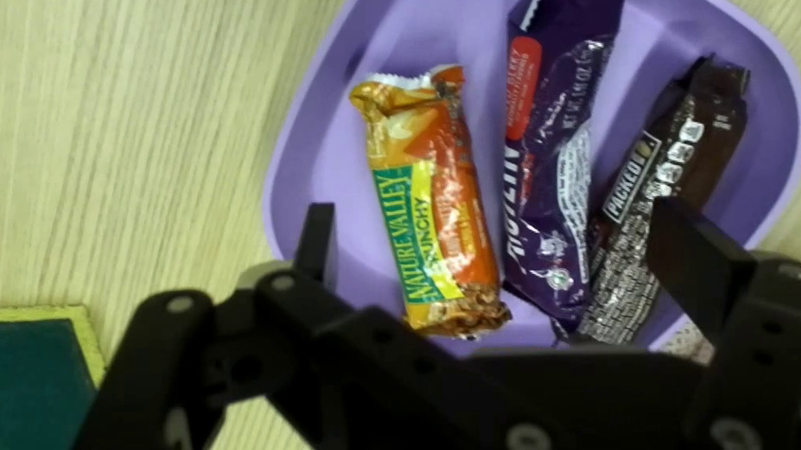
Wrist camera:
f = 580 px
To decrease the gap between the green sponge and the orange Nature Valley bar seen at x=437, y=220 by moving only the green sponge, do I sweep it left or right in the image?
right
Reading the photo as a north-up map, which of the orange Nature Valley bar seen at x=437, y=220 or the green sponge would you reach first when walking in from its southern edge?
the green sponge
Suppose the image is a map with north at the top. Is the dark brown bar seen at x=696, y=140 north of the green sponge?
yes
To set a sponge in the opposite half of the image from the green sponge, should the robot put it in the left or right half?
right
